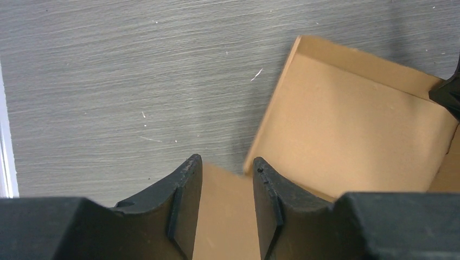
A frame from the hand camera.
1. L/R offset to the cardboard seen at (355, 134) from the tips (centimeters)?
18.4 right
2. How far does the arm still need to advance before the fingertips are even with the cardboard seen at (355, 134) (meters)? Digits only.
0.131
